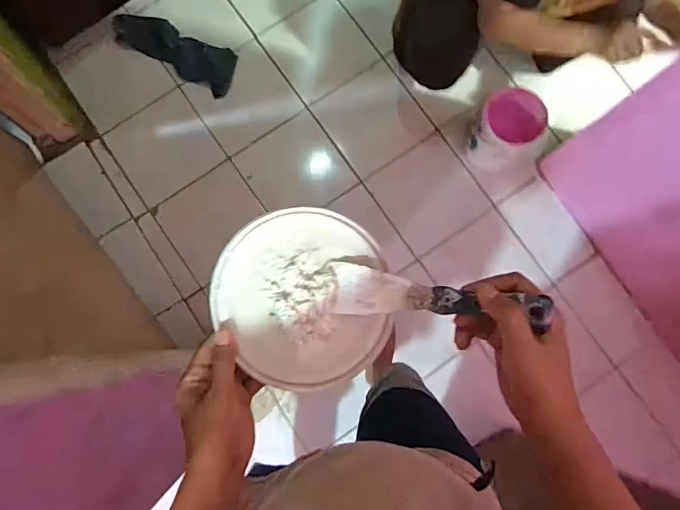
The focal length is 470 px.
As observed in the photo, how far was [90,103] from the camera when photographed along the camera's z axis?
148.6 centimetres

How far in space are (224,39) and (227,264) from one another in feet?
4.48

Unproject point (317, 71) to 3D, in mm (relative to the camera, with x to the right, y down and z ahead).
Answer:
(-82, -611, 1597)

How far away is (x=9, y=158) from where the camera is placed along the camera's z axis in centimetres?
115.5

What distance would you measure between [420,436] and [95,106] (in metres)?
1.39

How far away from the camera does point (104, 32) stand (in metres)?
1.51

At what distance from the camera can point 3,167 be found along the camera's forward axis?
3.620ft

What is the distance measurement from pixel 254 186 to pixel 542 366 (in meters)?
1.25

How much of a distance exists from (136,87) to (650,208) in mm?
1564

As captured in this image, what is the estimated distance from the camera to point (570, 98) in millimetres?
1568

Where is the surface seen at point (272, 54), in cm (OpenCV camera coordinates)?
(-23.0, -66.8, 158.8)

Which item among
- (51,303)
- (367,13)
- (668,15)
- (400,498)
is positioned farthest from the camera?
(367,13)

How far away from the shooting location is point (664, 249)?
1.38 m

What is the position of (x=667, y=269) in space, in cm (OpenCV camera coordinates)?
(92.5, 4.5, 140.1)

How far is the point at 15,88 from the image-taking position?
1233 millimetres

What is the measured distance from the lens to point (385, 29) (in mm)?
1618

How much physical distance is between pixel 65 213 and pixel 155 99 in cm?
51.7

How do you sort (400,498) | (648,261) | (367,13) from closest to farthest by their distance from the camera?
(400,498) → (648,261) → (367,13)

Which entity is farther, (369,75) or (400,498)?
(369,75)

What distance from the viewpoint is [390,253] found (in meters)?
1.47

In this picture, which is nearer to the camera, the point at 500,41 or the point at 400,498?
the point at 400,498

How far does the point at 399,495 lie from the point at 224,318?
23.4 centimetres

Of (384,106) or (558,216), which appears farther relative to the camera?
(384,106)
